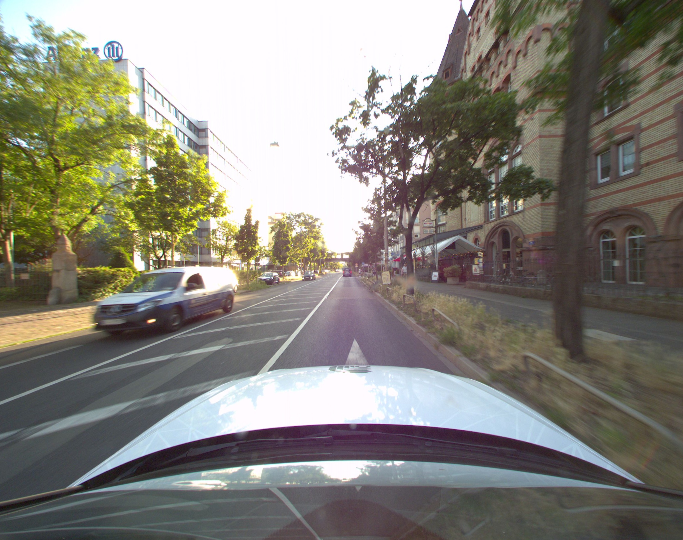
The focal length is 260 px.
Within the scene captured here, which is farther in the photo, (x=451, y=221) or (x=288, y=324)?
(x=451, y=221)

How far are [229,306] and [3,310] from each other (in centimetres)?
878

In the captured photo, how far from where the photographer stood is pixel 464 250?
2237 cm

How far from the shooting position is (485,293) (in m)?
11.4

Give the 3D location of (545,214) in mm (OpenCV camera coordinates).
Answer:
(10881, -2892, 13931)

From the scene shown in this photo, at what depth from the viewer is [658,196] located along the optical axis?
10367 mm

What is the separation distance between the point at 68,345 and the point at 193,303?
2626 mm

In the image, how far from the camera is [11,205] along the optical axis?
50.4 feet

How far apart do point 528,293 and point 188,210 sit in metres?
17.0

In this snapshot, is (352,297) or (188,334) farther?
(352,297)

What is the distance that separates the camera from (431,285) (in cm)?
1733

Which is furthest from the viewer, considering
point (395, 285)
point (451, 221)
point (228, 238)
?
point (228, 238)

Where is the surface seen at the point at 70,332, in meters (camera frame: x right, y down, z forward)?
(-8.05, 1.84, 7.46)

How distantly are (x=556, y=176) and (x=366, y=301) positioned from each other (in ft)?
31.8

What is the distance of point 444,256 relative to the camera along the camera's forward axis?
27904 mm

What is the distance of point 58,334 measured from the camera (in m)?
7.20

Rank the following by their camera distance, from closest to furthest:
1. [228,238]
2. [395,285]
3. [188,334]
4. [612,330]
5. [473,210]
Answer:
1. [612,330]
2. [188,334]
3. [395,285]
4. [473,210]
5. [228,238]

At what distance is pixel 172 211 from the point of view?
13182 mm

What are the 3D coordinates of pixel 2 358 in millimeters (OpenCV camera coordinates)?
(-6833, 1766, 5083)

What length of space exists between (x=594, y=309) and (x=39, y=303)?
2151 cm

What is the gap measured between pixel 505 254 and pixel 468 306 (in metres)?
18.2

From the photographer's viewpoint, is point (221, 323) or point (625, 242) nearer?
point (221, 323)

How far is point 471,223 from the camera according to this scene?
21788 millimetres
